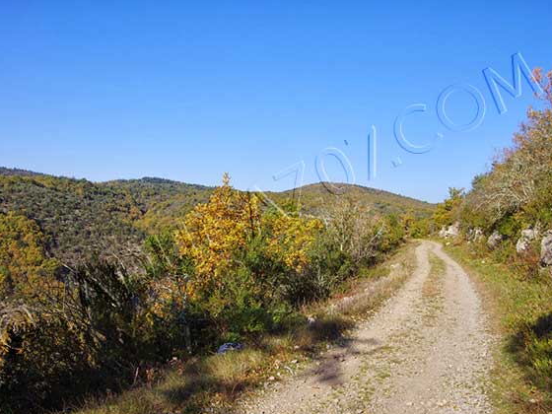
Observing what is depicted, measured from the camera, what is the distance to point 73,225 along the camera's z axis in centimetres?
5250

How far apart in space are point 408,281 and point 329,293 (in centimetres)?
347

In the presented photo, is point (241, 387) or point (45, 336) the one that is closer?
point (241, 387)

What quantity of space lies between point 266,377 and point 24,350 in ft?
15.5

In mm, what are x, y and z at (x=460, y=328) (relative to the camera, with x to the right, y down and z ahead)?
(4398, 2908, 8569)

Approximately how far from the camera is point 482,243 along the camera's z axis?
26.2 metres

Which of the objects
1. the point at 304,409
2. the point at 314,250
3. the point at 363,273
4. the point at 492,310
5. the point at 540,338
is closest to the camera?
the point at 304,409

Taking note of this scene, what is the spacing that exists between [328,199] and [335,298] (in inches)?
420

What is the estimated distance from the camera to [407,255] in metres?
29.9

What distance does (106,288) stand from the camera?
7403 millimetres

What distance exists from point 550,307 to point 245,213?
8546 mm

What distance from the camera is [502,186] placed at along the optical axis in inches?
890

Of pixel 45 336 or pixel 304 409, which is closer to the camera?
pixel 304 409

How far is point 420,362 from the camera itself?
6.32 meters

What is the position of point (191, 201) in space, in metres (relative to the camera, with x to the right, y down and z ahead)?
(-16.93, -1.05, 70.08)

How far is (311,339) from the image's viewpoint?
7239 millimetres

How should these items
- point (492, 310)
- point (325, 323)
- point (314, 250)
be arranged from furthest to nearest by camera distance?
point (314, 250)
point (492, 310)
point (325, 323)

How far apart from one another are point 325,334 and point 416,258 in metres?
21.0

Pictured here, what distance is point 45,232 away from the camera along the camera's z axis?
47924 millimetres

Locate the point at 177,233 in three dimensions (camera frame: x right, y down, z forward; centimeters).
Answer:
(-353, 94, 1255)

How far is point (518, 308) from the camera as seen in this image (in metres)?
9.32

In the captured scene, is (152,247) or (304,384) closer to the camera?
(304,384)

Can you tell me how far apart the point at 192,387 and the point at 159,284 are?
12.6 ft
